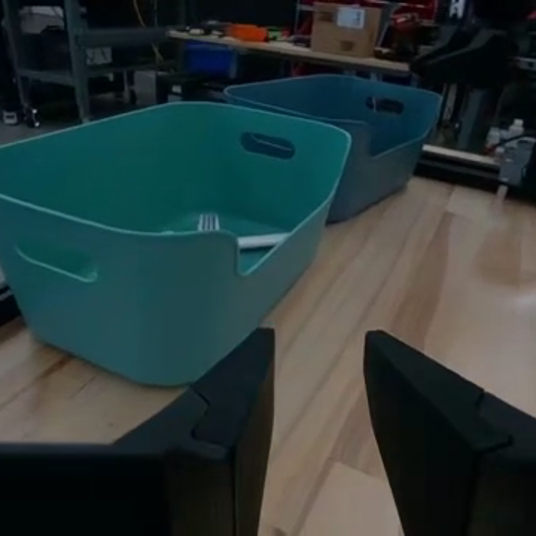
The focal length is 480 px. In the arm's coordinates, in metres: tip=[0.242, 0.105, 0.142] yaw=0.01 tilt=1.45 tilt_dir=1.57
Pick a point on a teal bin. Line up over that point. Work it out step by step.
Teal bin: pixel (148, 283)
Going straight down, the gripper lands: below the image
Offset right in the image ≈ -0.077 m
Offset up in the image ≈ 0.127 m
Image right, in the arm's axes = (cos(yaw), sin(yaw)) = (cos(0.01), sin(0.01)) = (1.000, 0.010)
Image up, in the arm's axes = (-sin(yaw), cos(yaw)) = (-0.010, 1.000)
Move = offset right × image right + offset up × image up = -0.077 × (1.000, 0.010) + 0.127 × (-0.010, 1.000) = (-0.078, 0.126) m
Target = tip + move = (0.242, 0.105) + (-0.078, 0.126) = (0.164, 0.231) m
Length of the move = √((-0.078)² + 0.126²) = 0.148 m
Lined up before the move (within 0.02 m)? 0.148 ≥ 0.02, so no
